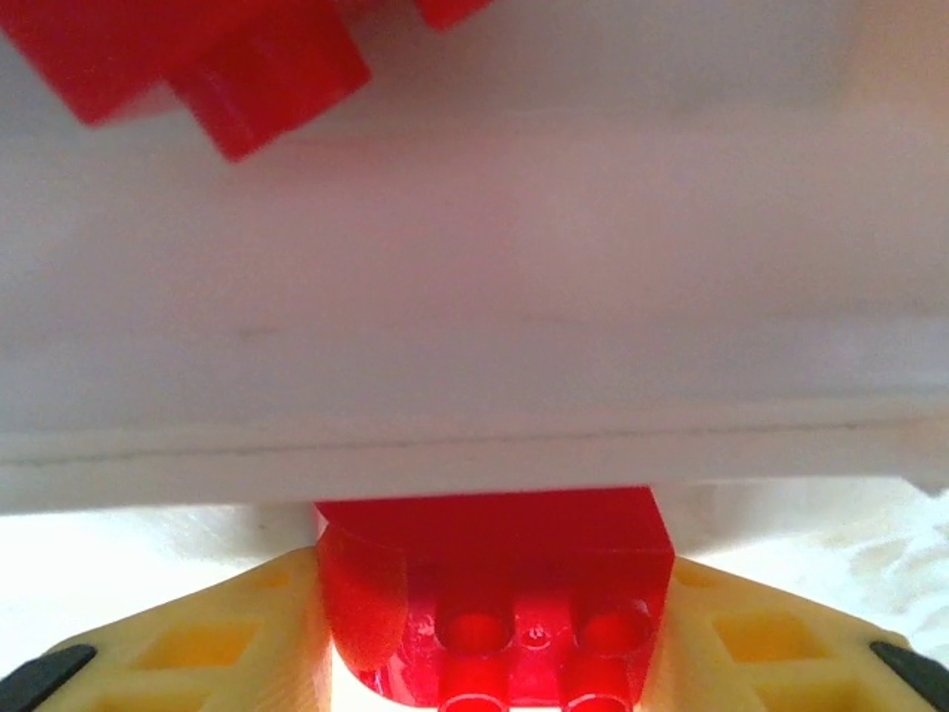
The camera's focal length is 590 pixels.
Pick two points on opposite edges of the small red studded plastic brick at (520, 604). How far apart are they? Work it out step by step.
Physical span ≈ 4.5 cm
Endpoints: (326, 614), (665, 597)
Span in the image = √((665 - 326)² + (614 - 597)²) = 339 px
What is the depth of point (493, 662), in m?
0.073
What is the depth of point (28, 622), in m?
0.099
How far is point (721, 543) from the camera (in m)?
0.096
